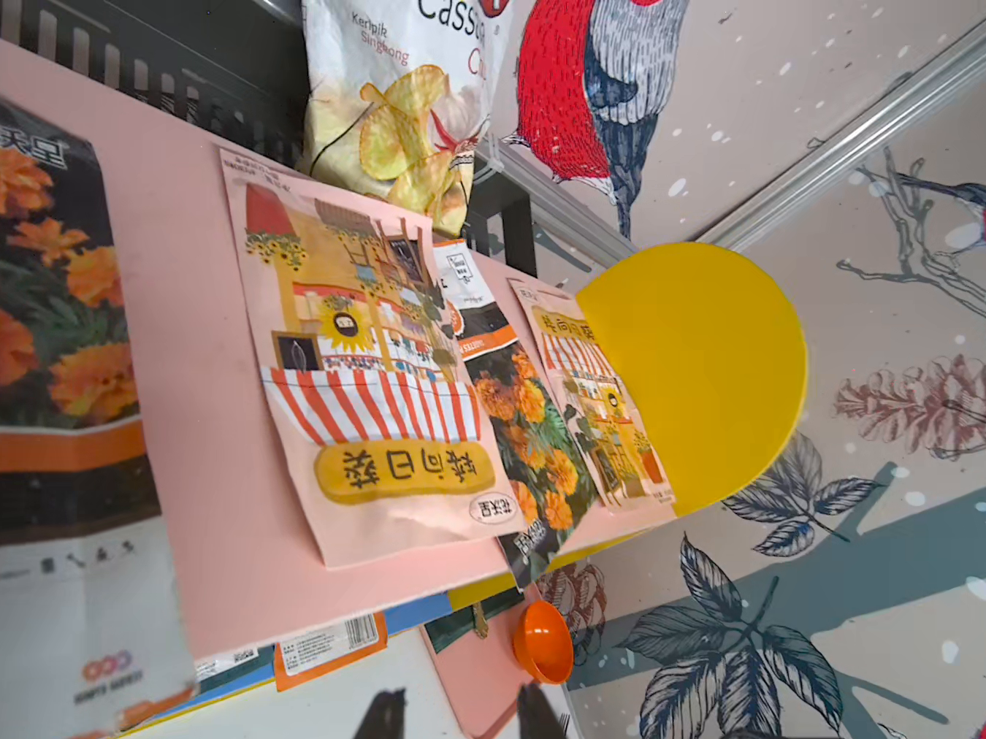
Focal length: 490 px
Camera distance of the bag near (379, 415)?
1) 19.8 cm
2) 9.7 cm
1
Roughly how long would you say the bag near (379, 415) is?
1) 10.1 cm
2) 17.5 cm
2
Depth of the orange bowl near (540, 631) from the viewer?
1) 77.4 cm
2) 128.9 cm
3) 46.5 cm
1
